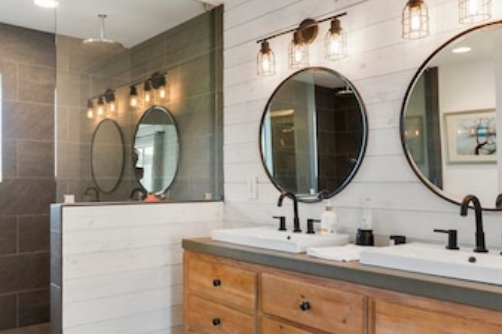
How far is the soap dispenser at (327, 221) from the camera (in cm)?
239.6
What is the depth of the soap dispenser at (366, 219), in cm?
230.1
